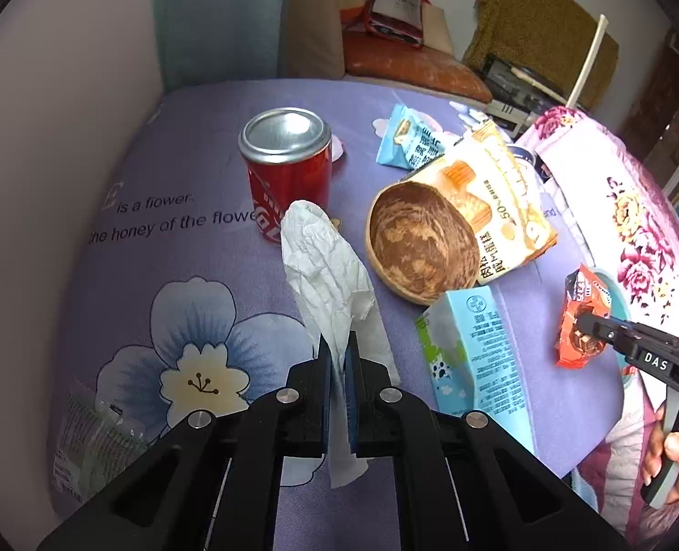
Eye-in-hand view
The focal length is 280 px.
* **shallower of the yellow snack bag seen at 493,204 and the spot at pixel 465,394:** the spot at pixel 465,394
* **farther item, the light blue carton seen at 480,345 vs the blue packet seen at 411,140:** the blue packet
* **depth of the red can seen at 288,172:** 144 mm
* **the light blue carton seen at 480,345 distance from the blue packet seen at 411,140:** 209 mm
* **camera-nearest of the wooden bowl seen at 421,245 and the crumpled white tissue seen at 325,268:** the crumpled white tissue
